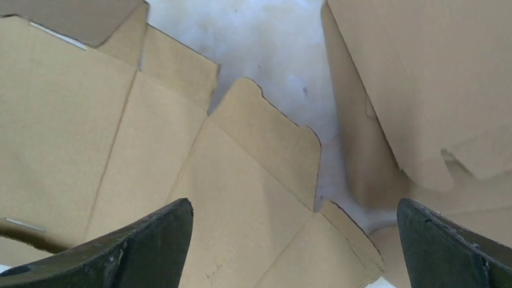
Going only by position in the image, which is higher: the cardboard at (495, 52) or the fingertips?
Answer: the cardboard at (495, 52)
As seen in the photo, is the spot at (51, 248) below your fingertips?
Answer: yes
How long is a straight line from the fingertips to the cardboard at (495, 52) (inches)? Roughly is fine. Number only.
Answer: 7
